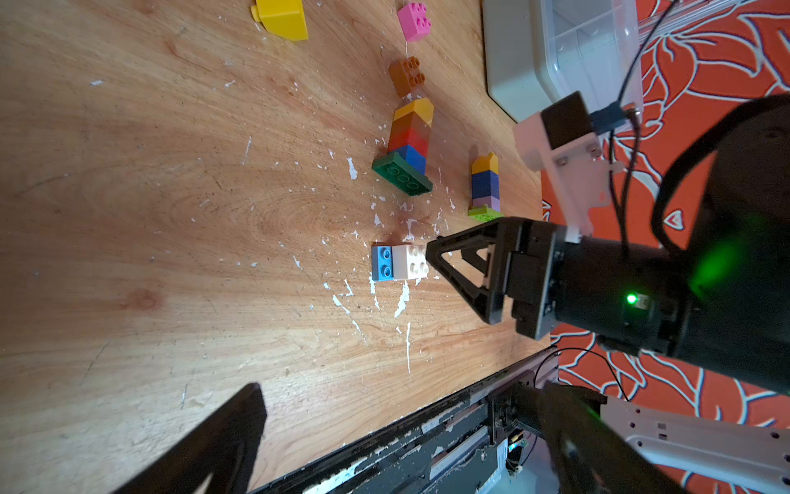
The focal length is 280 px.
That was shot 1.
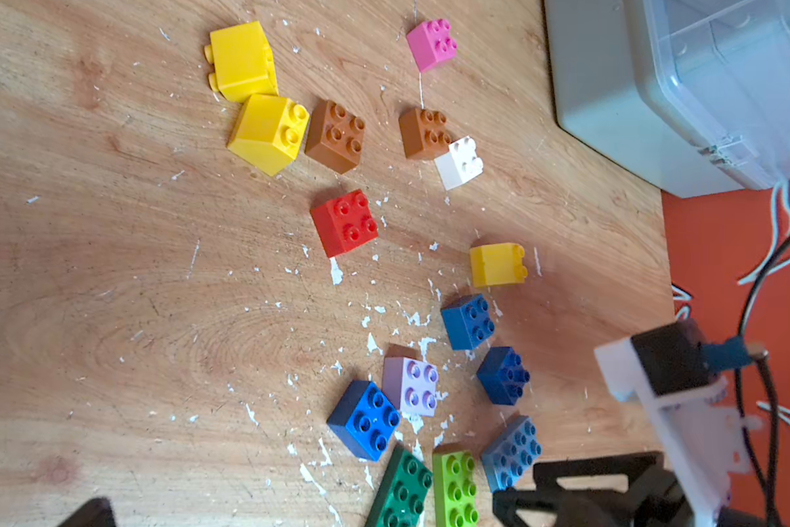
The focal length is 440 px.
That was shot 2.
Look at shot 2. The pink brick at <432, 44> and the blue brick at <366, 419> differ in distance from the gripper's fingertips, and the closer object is the blue brick.
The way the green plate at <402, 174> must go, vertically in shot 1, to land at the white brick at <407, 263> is down.
